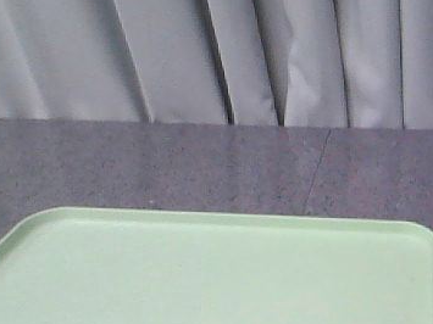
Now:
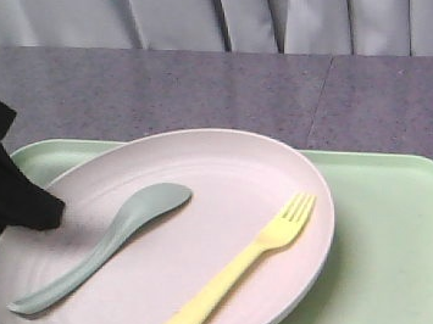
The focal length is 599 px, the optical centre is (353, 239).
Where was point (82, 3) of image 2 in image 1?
[94, 79]
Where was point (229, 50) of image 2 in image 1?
[232, 123]
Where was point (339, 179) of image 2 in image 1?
[335, 244]
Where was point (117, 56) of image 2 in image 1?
[125, 129]
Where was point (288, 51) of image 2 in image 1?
[288, 124]
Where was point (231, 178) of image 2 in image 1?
[232, 243]
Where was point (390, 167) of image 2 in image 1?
[385, 233]
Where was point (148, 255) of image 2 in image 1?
[150, 317]
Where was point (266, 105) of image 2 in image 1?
[266, 174]
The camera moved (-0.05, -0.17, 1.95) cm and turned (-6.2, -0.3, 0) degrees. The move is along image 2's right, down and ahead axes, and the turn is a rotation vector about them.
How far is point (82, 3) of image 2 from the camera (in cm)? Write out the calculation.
Match in image 1: (94, 79)
Lens distortion: small
Corrected for the turn = (94, 79) rotated by (6.2, 0.3, 0) degrees = (89, 8)
Shift in x = 89 - 82 = 7 px, too small to triangulate
Depth ~ 70.7 cm
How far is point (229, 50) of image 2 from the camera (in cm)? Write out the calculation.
Match in image 1: (232, 123)
Lens distortion: small
Corrected for the turn = (232, 123) rotated by (6.2, 0.3, 0) degrees = (232, 54)
Shift in y = 54 - 50 = 4 px, too small to triangulate
Depth ~ 72.4 cm
